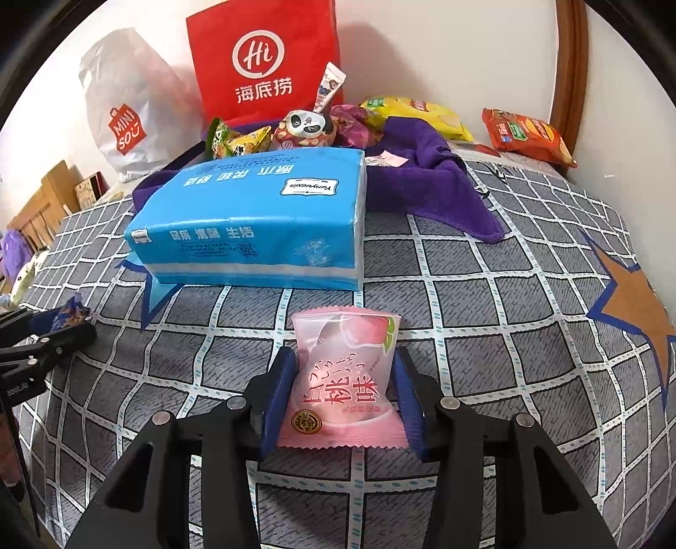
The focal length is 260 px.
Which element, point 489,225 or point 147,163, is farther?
point 147,163

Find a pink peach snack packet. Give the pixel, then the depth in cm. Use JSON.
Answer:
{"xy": [347, 380], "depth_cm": 10.0}

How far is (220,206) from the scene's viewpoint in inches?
4.72

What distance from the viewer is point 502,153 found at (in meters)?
0.33

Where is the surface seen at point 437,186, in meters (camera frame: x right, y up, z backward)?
(0.070, 0.075, -0.173)

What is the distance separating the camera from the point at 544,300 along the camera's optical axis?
0.13m

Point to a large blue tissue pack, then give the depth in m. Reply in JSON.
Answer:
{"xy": [254, 224], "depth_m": 0.114}

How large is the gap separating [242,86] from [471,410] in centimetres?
45.9

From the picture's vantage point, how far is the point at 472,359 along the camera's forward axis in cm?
11.7

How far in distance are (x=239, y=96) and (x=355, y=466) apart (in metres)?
0.46

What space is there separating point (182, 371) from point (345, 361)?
0.09m

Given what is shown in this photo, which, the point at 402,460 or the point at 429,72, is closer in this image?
the point at 402,460

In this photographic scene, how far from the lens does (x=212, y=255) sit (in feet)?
0.44

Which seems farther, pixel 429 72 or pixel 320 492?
pixel 429 72

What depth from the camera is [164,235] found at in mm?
123

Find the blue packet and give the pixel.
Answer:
[72, 313]

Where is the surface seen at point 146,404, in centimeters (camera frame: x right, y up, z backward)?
(-10.7, -6.4, -10.1)

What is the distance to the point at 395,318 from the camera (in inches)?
4.65

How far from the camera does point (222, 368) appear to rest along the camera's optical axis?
4.76 inches

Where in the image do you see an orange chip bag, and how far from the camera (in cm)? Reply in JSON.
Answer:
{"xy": [524, 135], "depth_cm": 30.9}

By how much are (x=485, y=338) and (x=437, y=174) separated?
12.0 centimetres
